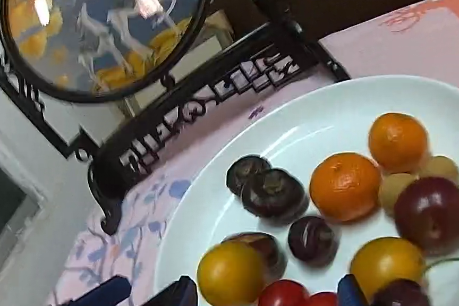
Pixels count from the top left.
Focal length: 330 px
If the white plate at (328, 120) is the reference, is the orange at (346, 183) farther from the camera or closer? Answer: closer
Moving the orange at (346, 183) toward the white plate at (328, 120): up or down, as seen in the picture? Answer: up
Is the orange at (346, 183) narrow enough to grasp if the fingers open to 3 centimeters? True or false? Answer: false
